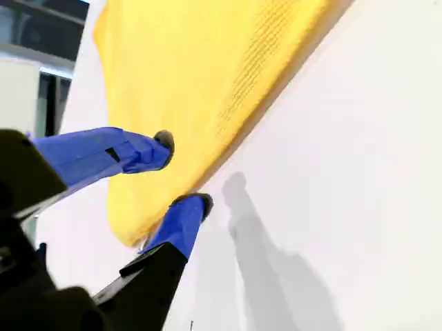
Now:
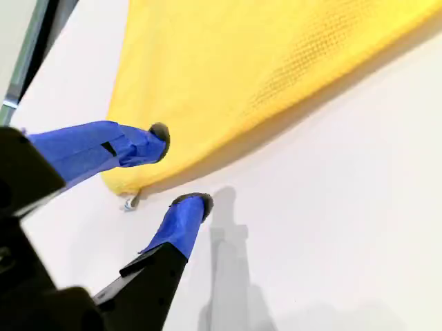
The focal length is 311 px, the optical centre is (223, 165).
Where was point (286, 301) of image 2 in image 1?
[300, 263]
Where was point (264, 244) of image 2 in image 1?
[264, 219]
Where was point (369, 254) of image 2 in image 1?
[354, 181]
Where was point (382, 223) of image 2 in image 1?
[355, 147]
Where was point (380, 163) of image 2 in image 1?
[335, 96]
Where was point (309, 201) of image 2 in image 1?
[288, 161]
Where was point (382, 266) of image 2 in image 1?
[370, 185]
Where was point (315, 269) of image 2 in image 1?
[314, 219]
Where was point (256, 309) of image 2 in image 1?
[276, 285]
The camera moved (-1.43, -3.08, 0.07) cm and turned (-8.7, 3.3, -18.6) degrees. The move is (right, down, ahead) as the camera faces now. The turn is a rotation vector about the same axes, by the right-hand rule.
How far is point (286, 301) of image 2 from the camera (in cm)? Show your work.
In image 1: (300, 263)
Lens distortion: small
Without the rotation = (300, 263) rotated by (8.7, -3.3, 18.6) degrees = (253, 229)
Shift in y = 229 - 301 = -72 px
Pixels from centre = 229 - 165 = 64 px
Depth = (focal length * move down - pixels from centre * move ahead) / shift = (311 * (-3.08) - 64 * 0.07) / (-72) = (-957.88 - 4.48) / (-72) = -962.36 / (-72) = 13.4 cm
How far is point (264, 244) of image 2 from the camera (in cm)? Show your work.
In image 1: (264, 219)
Lens distortion: small
Without the rotation = (264, 219) rotated by (8.7, -3.3, 18.6) degrees = (234, 179)
Shift in y = 179 - 244 = -65 px
Pixels from centre = 179 - 165 = 14 px
Depth = (focal length * move down - pixels from centre * move ahead) / shift = (311 * (-3.08) - 14 * 0.07) / (-65) = (-957.88 - 0.98) / (-65) = -958.86 / (-65) = 14.8 cm
